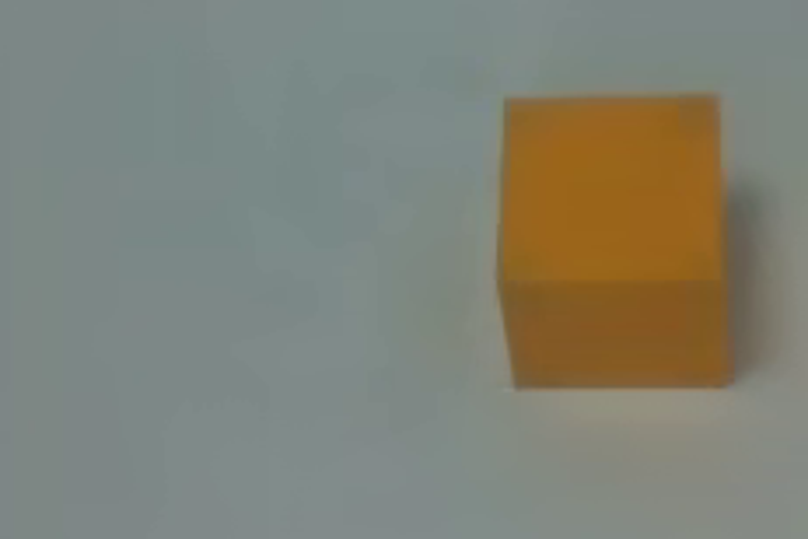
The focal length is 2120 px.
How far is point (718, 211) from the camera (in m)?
0.382
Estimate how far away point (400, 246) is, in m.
0.426
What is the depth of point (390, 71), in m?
0.455
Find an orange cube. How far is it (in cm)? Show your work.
Pixel: (610, 190)
Opposite edges: (610, 101), (616, 388)
Apparent size = √((616 - 610)² + (388 - 101)²) = 287 px
Actual size ≈ 5.4 cm
Distance from the camera = focal length × actual size / apparent size = 2120 × 5.4 / 287 = 39.9 cm
